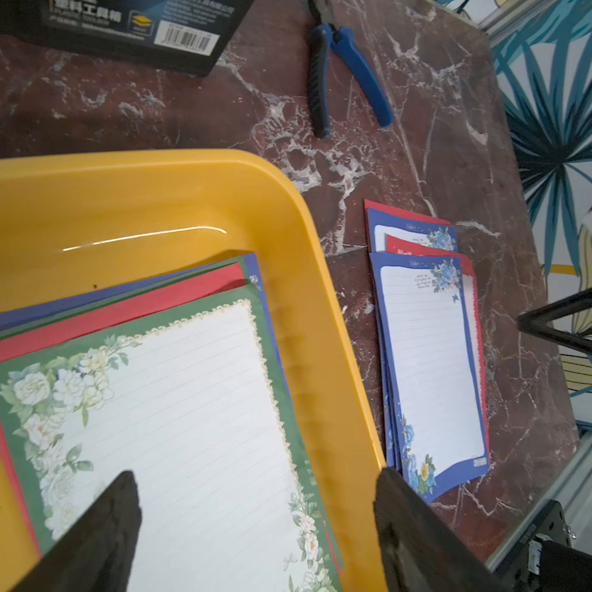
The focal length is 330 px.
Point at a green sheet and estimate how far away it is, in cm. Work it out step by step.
Location: (193, 410)
Edges: (29, 517), (300, 434)
Size in the image = √((300 − 29)² + (517 − 434)²) = 283 px
Physical size ≈ 17.6 cm
Depth = focal length × physical size ÷ size in the image = 330 × 17.6 ÷ 283 = 20.5 cm
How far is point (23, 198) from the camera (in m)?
0.153
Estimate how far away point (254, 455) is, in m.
0.244
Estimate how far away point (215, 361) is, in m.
0.238
